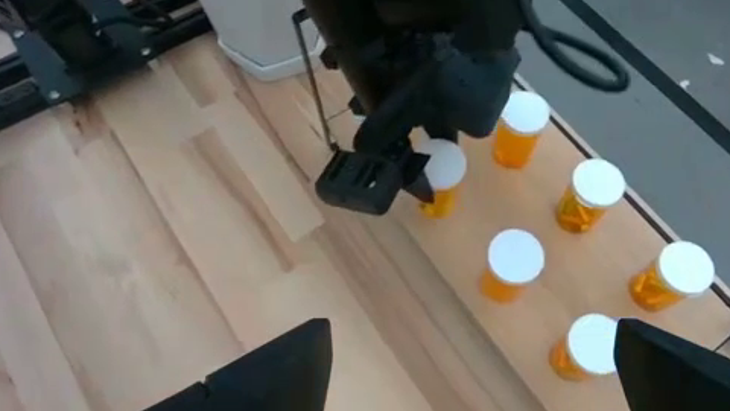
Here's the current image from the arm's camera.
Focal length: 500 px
I want to know how far the round white cap located at x=596, y=175 is from the camera.
Answer: 422mm
To grasp the round white cap located at x=596, y=175, what opening width is needed?
Answer: 44mm
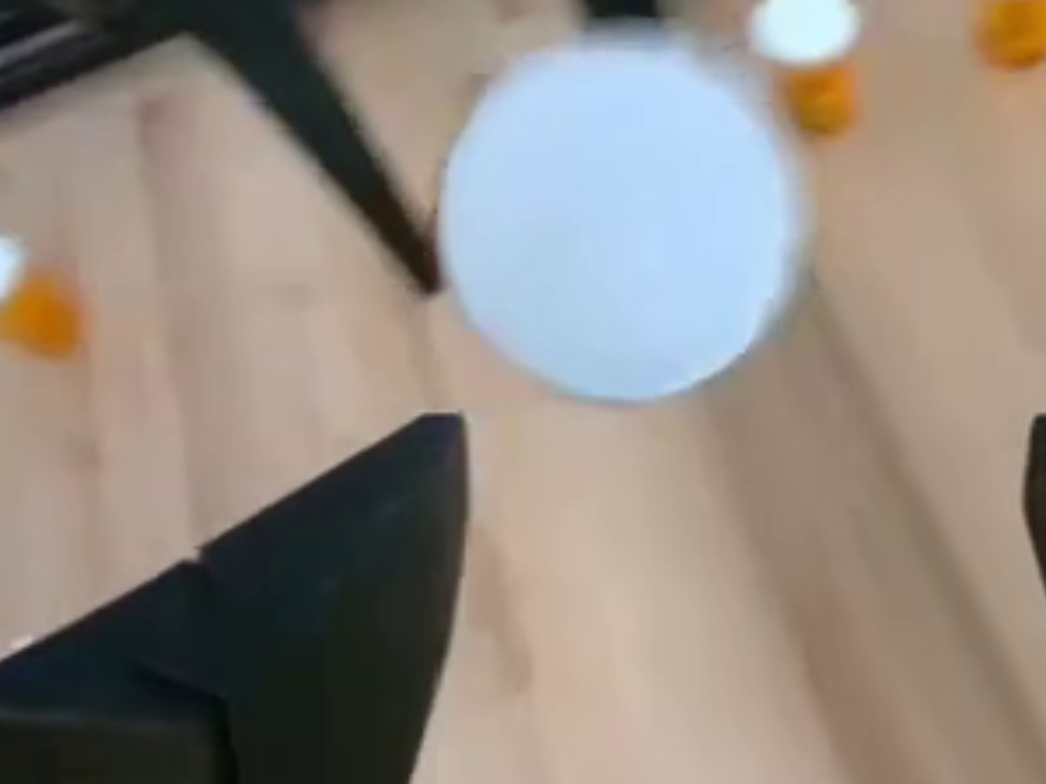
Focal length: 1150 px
I want to know how far the round white cap located at x=617, y=215 is from the camera.
Answer: 143mm
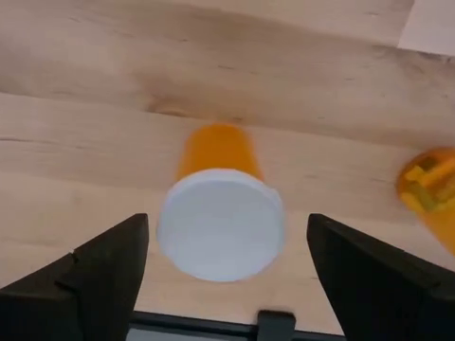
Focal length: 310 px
I want to know how far the white cap located at x=220, y=231 is from the camera.
Answer: 105mm
